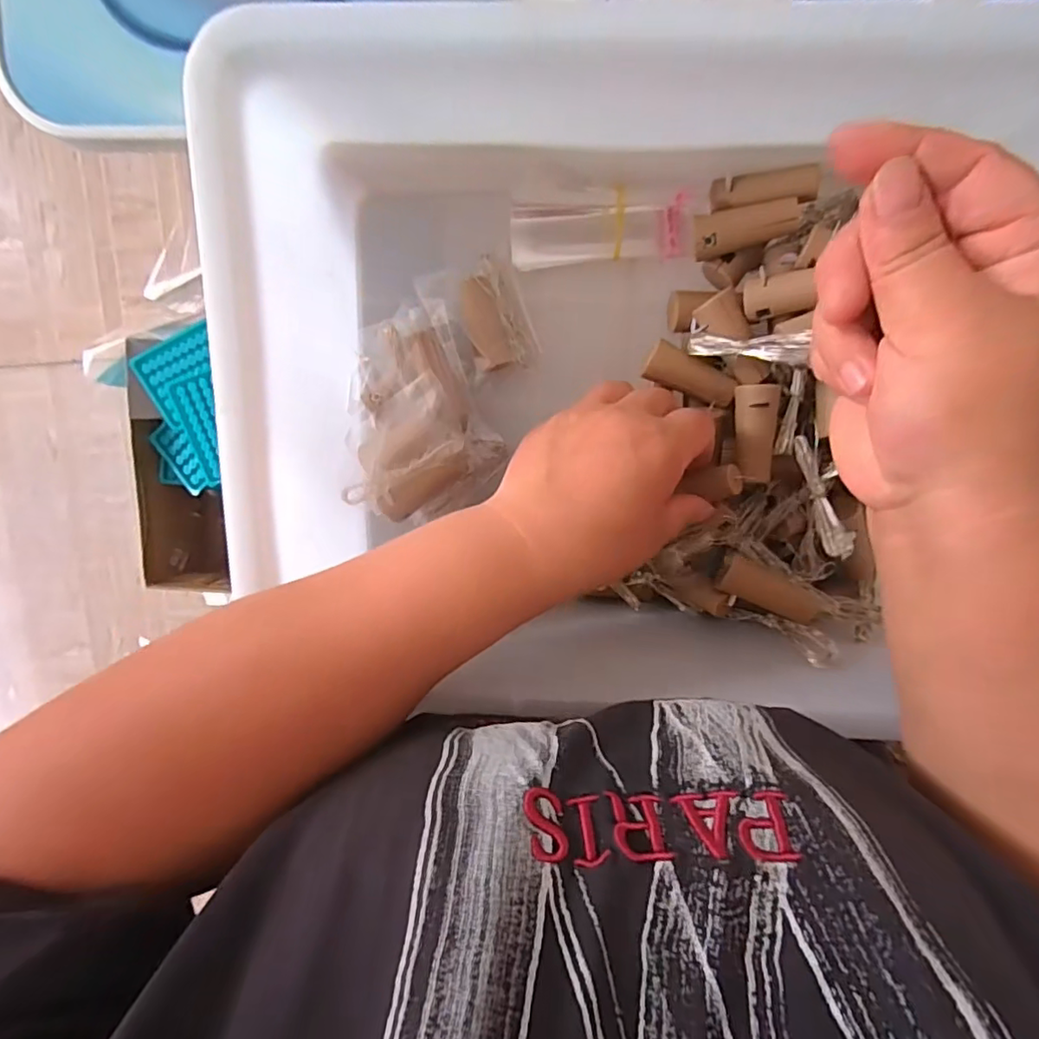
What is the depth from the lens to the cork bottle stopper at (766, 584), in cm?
30.1
